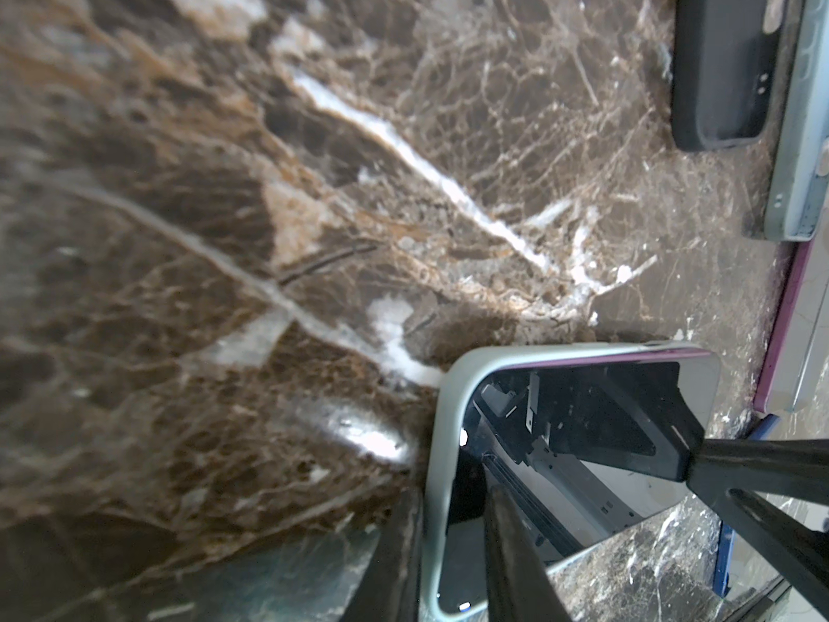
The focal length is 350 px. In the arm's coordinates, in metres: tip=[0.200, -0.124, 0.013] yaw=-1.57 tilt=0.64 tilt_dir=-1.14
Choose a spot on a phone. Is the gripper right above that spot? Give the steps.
Phone: at (576, 425)
Where the gripper would land: (449, 511)
Error right in the picture: about 0.045 m
Error up in the picture: about 0.012 m
Picture right, in the arm's axes = (cos(yaw), sin(yaw)) = (cos(-1.57), sin(-1.57)) = (0.001, -1.000)
Picture up, in the arm's axes = (-sin(yaw), cos(yaw)) = (1.000, 0.001)
Move = error right * picture right + error up * picture up = 0.045 * (0.001, -1.000) + 0.012 * (1.000, 0.001) = (0.012, -0.045) m
Target = tip + move = (0.200, -0.124) + (0.012, -0.045) = (0.212, -0.169) m
Length of the move = sqrt(0.012^2 + (-0.045)^2) = 0.047 m
Lined up (within 0.02 m)? 0.047 >= 0.02, so no
